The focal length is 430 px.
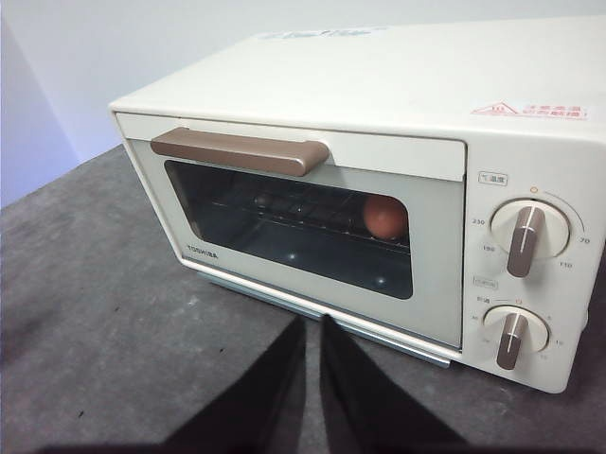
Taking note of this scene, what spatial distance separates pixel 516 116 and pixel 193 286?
0.365m

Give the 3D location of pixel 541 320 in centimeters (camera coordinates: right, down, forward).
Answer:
(13.2, 5.4, 24.6)

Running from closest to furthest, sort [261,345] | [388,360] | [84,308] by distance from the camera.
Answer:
[388,360] < [261,345] < [84,308]

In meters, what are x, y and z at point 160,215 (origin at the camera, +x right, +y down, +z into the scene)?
(-0.147, -0.010, 0.419)

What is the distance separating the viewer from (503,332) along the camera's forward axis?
0.245 meters

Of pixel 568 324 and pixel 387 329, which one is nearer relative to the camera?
pixel 568 324

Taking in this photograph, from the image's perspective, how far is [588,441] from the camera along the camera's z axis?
0.896ft

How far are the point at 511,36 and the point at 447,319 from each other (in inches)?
8.27

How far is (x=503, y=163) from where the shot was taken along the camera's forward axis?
205mm

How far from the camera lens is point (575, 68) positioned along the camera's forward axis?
244mm

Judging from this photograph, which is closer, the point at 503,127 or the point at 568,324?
the point at 503,127

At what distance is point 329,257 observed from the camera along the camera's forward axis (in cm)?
43.2

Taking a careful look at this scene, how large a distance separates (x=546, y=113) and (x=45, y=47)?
3.117ft

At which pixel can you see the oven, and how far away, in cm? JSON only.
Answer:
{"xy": [379, 142], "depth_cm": 23.5}

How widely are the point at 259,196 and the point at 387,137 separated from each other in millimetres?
291

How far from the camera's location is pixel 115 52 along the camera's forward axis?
0.804 m

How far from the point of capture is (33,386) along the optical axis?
388mm

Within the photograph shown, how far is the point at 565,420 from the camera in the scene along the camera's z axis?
28.7cm
